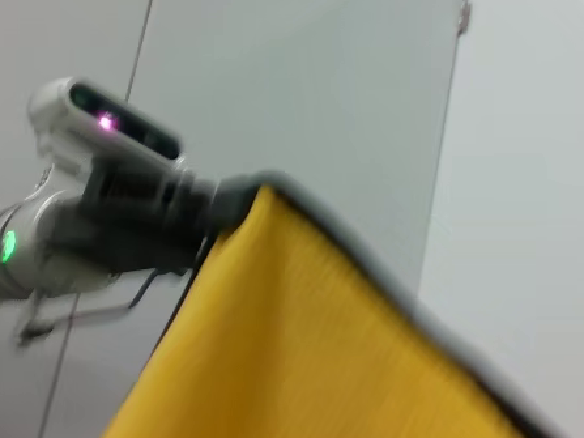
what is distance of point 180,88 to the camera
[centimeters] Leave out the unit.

85.9

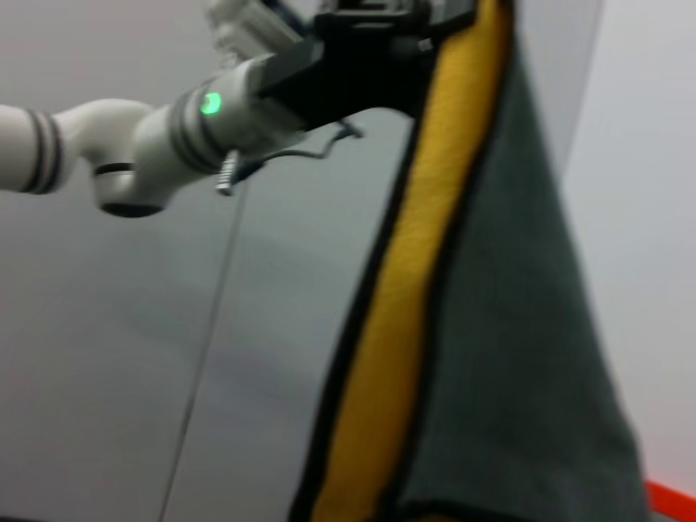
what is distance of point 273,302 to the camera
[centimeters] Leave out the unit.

76.3

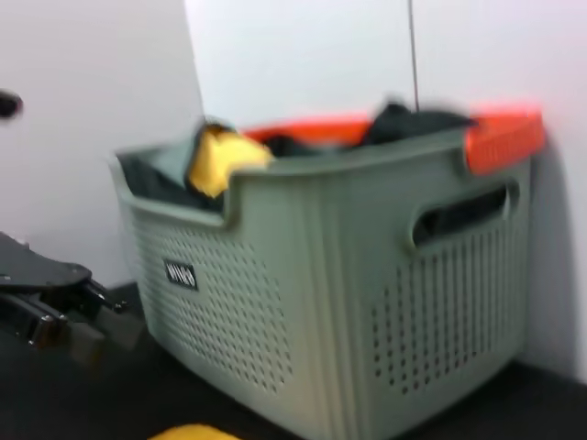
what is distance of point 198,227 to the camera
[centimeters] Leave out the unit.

43.3

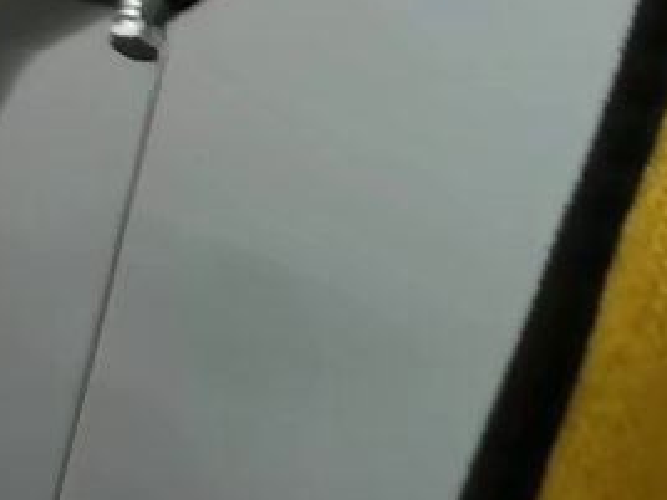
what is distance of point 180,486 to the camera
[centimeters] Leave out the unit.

68.4

